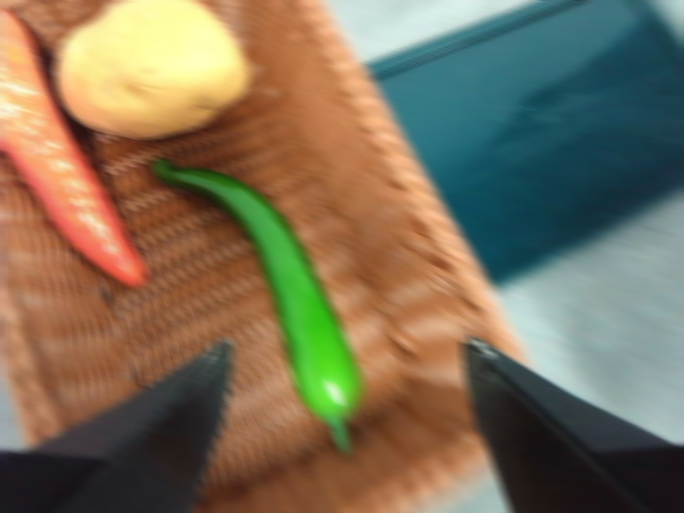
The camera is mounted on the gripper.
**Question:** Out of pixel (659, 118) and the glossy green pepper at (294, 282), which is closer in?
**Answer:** the glossy green pepper at (294, 282)

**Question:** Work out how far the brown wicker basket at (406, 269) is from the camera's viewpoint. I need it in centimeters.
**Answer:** 24.6 cm

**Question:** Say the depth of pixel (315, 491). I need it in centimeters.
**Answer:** 21.0 cm

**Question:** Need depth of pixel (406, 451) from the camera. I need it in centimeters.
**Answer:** 21.3 cm

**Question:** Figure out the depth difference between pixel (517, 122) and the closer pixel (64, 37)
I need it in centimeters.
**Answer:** 8.0 cm

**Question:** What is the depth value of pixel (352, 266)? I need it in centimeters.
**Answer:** 26.8 cm

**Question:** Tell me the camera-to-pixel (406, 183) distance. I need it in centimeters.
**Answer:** 23.2 cm

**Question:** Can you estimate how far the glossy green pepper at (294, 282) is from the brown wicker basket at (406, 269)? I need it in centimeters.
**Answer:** 5.8 cm

